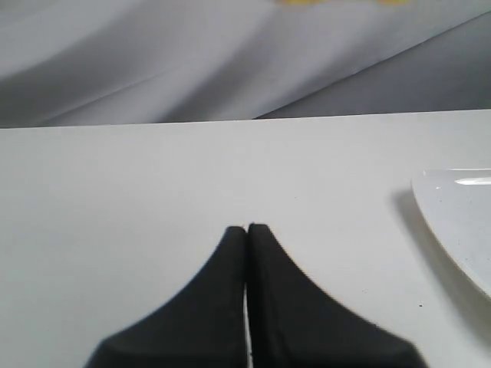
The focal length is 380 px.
Is the gap between the fingertips and the plate at (460, 222) smaller than 70 cm? Yes or no?
Answer:
Yes.
